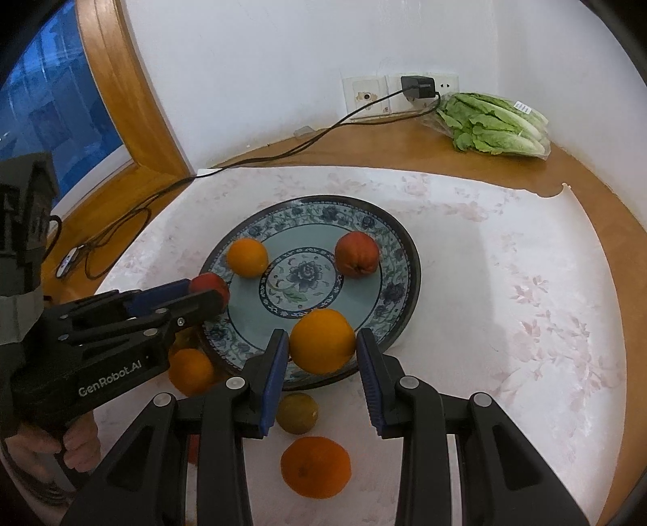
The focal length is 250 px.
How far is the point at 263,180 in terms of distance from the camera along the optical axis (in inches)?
12.95

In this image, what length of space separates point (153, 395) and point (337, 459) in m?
0.158

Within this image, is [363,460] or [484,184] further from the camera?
[484,184]

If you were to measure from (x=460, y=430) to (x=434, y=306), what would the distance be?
10.6cm

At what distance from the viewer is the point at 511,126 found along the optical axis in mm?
249

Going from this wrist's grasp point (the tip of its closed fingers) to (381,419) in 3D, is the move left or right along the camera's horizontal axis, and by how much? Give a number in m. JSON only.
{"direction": "right", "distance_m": 0.017}

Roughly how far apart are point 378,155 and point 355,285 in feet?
0.757

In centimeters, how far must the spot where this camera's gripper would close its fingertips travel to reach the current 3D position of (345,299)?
5.0

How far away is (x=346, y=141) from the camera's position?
370 millimetres

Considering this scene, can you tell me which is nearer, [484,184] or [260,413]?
[260,413]

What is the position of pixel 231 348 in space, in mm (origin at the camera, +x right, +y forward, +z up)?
(-65, 158, -53)

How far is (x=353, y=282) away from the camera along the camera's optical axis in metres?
0.180

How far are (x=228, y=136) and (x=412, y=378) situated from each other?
1.589 ft

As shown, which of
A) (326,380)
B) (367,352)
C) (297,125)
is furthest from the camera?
(297,125)

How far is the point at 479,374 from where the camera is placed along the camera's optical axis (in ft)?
0.402

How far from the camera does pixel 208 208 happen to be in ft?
1.010

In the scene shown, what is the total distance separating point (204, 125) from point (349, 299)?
424 millimetres

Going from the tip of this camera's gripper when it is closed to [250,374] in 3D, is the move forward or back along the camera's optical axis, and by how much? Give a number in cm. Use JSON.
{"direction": "back", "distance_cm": 4.5}

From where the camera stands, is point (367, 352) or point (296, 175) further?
point (296, 175)

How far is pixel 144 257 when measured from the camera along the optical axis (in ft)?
0.895

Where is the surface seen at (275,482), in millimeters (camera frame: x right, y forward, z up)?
(-29, 106, -125)

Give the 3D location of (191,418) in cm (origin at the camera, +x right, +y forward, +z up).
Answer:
(-4.3, 6.1, -4.7)

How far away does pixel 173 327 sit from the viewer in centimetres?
11.6

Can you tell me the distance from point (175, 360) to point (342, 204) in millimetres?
189

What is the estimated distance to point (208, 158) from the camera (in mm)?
418

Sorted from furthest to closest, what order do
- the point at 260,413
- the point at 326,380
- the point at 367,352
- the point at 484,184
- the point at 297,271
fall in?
the point at 484,184, the point at 297,271, the point at 326,380, the point at 367,352, the point at 260,413

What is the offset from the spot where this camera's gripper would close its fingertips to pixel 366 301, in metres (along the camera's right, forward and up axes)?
(0.028, 0.039, 0.016)
